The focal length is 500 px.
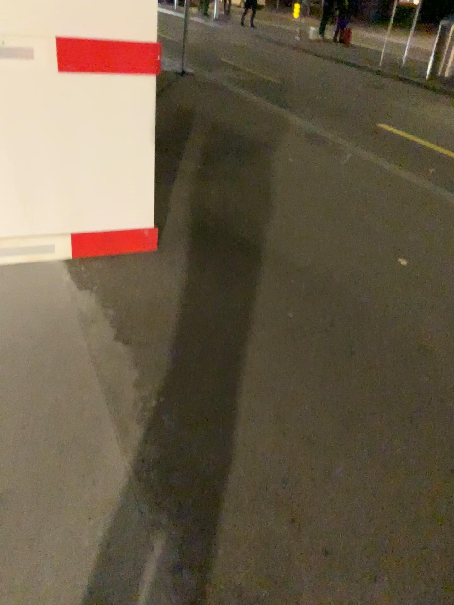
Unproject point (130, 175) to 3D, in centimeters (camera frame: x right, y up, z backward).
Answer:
(-53, 67, -277)

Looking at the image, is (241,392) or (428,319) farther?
(428,319)

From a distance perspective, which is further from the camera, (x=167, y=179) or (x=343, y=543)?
(x=167, y=179)

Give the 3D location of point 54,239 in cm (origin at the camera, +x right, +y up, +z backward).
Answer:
(-94, 31, -272)

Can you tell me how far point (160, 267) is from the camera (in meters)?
2.77

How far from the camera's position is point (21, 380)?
75.7 inches

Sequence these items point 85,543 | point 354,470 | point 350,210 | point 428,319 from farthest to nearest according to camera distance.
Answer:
point 350,210 > point 428,319 > point 354,470 > point 85,543

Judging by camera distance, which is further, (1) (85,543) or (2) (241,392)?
(2) (241,392)

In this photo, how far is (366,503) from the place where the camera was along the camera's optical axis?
163 centimetres

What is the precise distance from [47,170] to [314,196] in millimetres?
2377

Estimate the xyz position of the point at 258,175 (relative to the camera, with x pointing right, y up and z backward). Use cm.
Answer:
(29, 111, -457)

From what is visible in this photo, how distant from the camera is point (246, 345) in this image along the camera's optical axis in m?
2.28

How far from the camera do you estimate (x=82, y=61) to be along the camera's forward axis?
2.35 m

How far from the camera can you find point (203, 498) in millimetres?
1566

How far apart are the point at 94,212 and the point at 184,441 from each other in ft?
5.03

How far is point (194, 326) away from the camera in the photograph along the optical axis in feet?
7.67

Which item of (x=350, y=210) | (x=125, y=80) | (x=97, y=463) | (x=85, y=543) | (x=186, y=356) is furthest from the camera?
(x=350, y=210)

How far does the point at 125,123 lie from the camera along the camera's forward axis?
2.61m

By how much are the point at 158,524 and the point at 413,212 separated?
3.53 metres

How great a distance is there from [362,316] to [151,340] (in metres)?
1.12

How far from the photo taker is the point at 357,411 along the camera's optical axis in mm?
2004

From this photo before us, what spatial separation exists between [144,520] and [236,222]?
2352 mm

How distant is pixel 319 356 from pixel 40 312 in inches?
50.6
